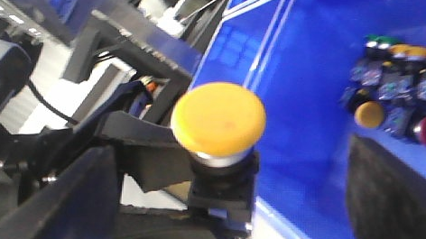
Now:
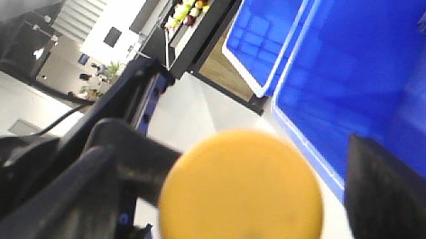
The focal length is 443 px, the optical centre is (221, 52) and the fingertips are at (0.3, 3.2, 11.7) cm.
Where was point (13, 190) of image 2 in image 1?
[46, 154]
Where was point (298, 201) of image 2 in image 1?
[252, 109]
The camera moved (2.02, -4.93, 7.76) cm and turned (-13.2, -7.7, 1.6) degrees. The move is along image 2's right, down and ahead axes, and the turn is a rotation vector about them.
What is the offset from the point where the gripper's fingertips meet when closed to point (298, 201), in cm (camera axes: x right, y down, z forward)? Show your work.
Match in image 1: (252, 109)
Lens distortion: small
With the camera's turn undone = (252, 109) rotated by (13.2, 7.7, -1.6) degrees = (313, 5)
Disparity in y = 5 - 201 = -196 px
Pixels from centre = 5 - 52 = -47 px
Depth = (focal length · move down - pixels from centre · move ahead) / disparity = (443 · (-4.93) - (-47) · 7.76) / (-196) = (-2183.99 - (-364.72)) / (-196) = -1819.27 / (-196) = 9.3 cm
Right of the camera = (x - centre x) · depth / focal length = (298 - 221) · 9.3 / 443 = 1.6 cm
Down from the camera = (y - centre y) · depth / focal length = (201 - 52) · 9.3 / 443 = 3.1 cm
Offset = (right, down, depth) - fingertips = (1.6, 3.1, 9.3) - (0.3, 3.2, 11.7) = (1.3, -0.1, -2.4) cm
Between the fingers? yes
